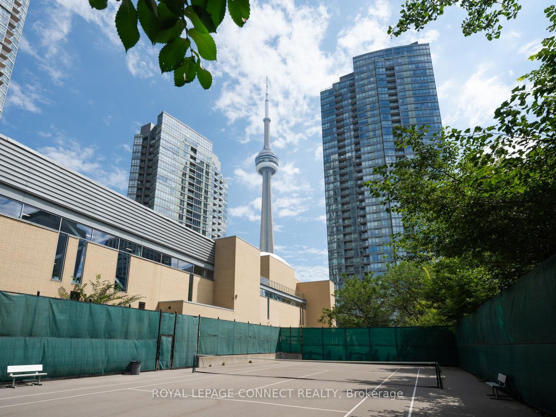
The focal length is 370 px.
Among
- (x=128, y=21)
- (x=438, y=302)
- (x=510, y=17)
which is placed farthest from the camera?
(x=438, y=302)

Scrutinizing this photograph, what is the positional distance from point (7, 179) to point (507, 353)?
24.5 m

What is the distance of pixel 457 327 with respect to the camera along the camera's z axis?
1011 inches

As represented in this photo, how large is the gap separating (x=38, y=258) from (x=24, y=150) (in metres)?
6.34

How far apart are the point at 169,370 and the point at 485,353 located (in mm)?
16206

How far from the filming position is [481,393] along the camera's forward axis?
12239 mm

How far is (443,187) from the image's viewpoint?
1045cm

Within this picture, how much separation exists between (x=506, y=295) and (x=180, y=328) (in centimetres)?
1801

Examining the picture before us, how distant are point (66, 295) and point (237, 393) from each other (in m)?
15.6

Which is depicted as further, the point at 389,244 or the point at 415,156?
the point at 389,244

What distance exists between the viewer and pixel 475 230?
1037cm

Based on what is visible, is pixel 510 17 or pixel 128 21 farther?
pixel 510 17

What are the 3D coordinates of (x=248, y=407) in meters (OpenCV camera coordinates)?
(-0.78, 5.30, 9.76)

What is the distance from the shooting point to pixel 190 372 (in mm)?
20354

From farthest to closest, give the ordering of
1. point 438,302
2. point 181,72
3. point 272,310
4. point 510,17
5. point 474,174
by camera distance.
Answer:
point 272,310
point 438,302
point 474,174
point 510,17
point 181,72

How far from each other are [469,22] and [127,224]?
2623 centimetres

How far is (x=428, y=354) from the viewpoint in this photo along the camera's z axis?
30024 millimetres

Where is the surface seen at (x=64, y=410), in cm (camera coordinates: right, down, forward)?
(-518, 491, 889)

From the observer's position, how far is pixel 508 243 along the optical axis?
1071 centimetres

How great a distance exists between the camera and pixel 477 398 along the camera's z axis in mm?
11356

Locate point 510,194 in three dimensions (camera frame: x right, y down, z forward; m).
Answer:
(5.63, -0.34, 8.90)

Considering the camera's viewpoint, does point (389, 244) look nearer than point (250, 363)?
Yes

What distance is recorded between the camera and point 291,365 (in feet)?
91.2
